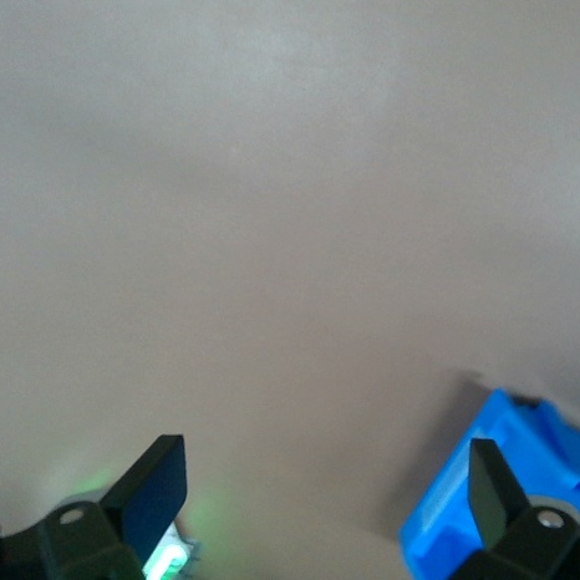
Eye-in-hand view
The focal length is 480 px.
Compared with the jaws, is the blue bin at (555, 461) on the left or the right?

Right.

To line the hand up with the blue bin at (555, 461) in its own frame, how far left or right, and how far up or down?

19.6 centimeters to the right, 12.7 centimeters down.

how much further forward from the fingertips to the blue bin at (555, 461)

27.8 centimeters.

